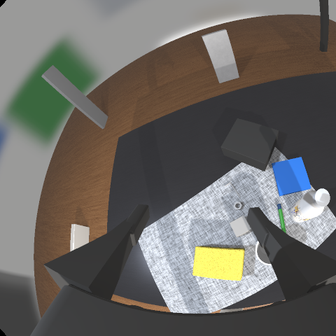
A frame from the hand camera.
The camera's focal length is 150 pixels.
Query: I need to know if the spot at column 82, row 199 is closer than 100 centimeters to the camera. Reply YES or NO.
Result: NO
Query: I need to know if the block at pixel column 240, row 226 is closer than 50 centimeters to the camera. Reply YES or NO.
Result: YES
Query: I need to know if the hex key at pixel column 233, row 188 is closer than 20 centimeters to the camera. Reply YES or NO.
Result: NO
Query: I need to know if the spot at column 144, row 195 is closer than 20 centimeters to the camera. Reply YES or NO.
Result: NO
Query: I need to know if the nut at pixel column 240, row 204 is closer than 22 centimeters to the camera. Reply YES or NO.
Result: NO
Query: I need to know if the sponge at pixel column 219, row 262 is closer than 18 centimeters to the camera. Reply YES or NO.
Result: NO
